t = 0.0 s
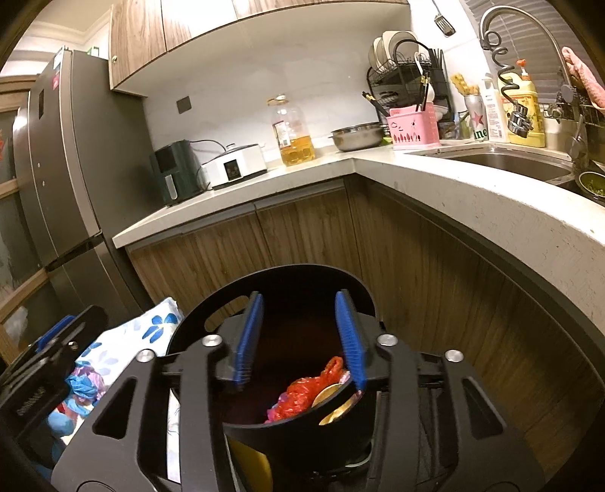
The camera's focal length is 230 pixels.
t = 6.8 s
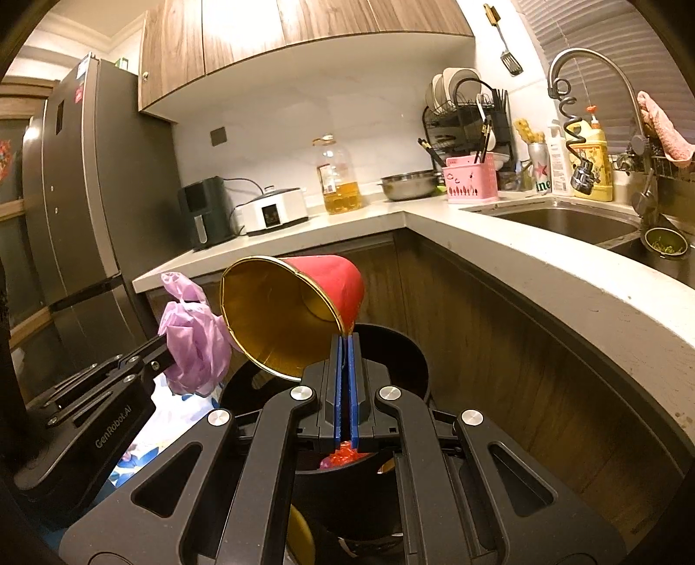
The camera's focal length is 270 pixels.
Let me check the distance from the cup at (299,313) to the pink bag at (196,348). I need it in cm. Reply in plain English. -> About 7 centimeters apart.
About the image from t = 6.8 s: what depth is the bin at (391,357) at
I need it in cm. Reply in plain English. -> Close to 32 centimeters.
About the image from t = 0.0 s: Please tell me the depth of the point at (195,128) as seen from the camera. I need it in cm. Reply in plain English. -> Its depth is about 109 centimeters.
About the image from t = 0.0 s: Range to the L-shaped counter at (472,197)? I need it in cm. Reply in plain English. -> Around 17 centimeters.
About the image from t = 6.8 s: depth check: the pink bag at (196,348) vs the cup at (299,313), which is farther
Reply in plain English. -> Farther: the cup
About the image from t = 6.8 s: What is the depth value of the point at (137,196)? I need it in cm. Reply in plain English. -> About 80 centimeters.
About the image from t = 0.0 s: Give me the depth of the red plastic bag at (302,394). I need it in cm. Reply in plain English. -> Roughly 32 centimeters from the viewpoint.
